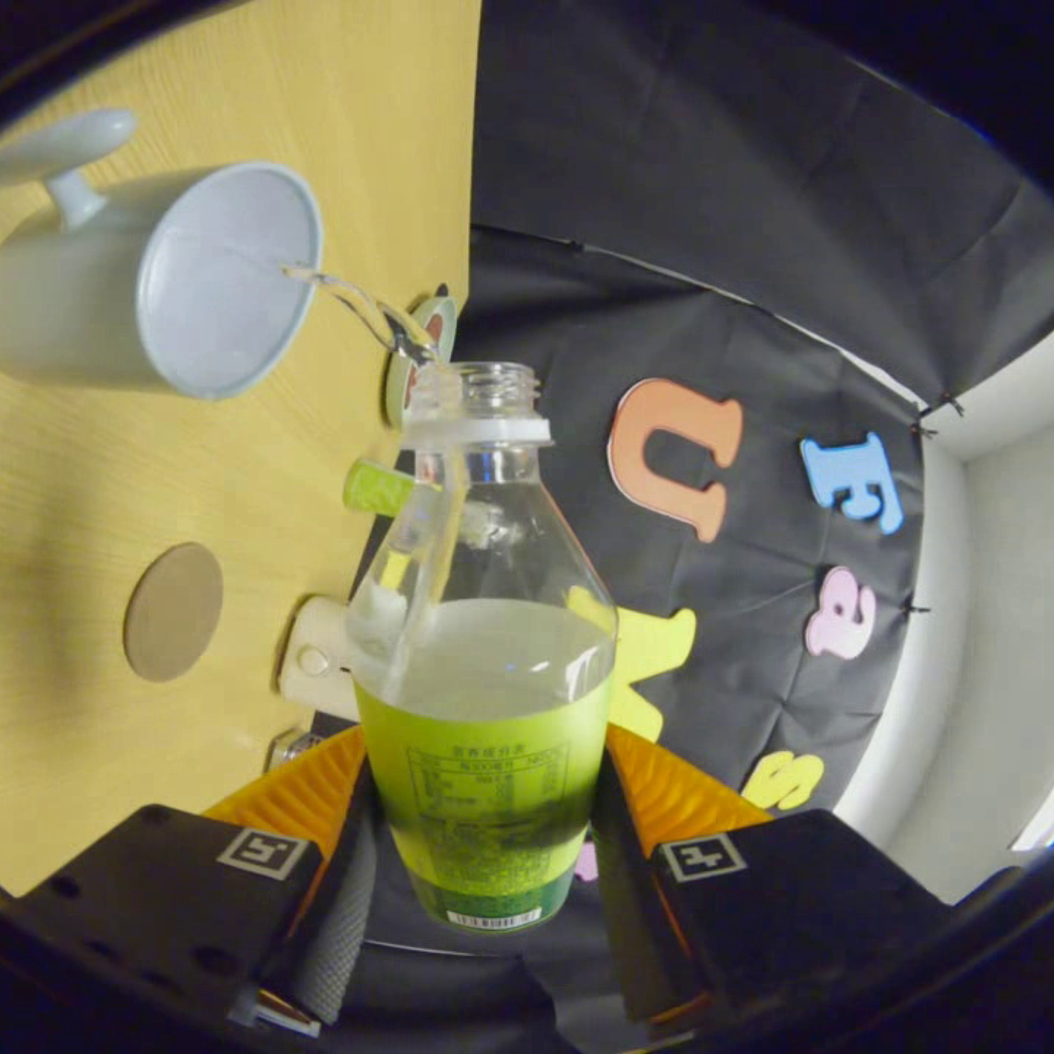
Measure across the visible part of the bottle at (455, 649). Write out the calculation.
Actual size ≈ 5.7 cm
Opposite edges: (351, 657), (614, 637)
Size in the image = √((614 - 351)² + (657 - 637)²) = 264 px
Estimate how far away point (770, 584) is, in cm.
88.2
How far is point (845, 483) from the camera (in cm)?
91.5
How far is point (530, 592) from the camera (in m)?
0.095
